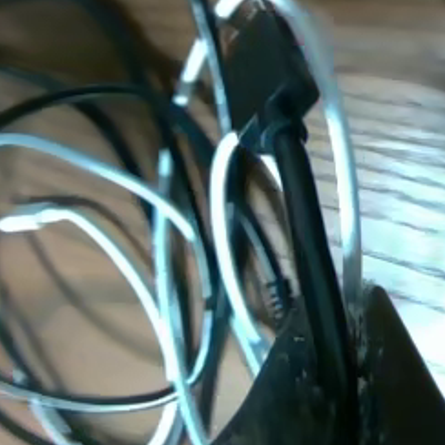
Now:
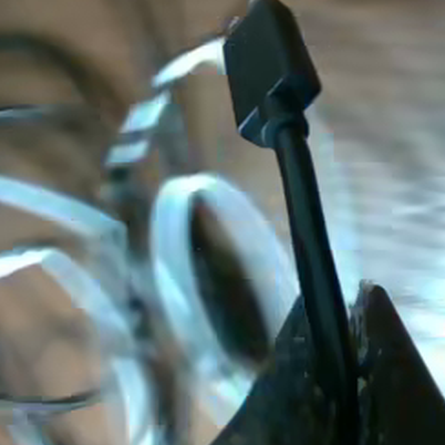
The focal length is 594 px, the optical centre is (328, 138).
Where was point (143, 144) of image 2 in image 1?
[185, 96]
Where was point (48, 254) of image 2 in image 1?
[68, 213]
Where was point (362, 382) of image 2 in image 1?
on the gripper
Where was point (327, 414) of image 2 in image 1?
on the gripper
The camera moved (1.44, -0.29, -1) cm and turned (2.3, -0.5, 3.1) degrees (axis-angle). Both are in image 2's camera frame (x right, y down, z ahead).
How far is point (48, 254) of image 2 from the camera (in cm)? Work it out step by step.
Same point in image 1: (68, 213)
Lens distortion: small
With the camera's turn undone = (68, 213) rotated by (-2.3, 0.5, -3.1) degrees = (78, 251)
Shift in x = 78 - 48 = 30 px
Pixels from centre = 78 - 328 = -250 px
Depth = (focal length * move right - pixels from centre * move ahead) / shift = (594 * 1.44 - (-250) * (-1)) / 30 = (855.36 - 250) / 30 = 605.36 / 30 = 20.2 cm
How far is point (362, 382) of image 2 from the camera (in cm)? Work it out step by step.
Same point in image 1: it moves with the camera, so can't triangulate
Depth ~ 7.6 cm
